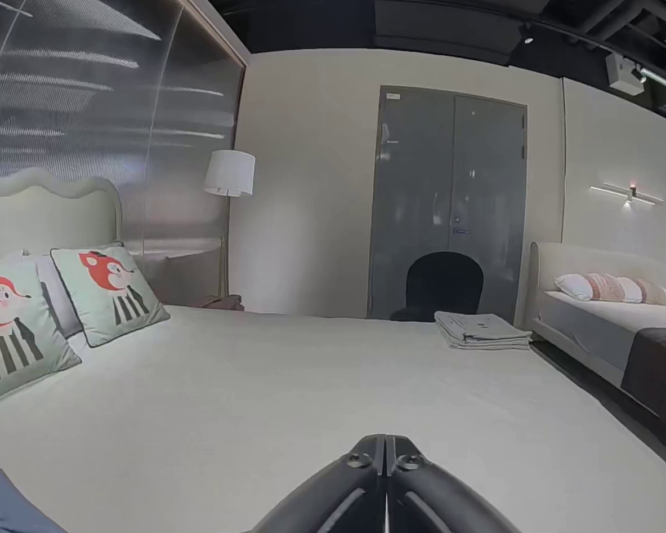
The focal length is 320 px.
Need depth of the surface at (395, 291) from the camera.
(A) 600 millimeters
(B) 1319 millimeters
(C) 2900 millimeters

C

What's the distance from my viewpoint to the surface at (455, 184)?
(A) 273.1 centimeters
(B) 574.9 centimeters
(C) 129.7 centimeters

A

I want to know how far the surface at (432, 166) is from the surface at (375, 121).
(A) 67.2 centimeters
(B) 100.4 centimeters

A

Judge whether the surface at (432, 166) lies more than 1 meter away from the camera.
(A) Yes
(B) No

A

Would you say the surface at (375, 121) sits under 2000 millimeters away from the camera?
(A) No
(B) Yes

A

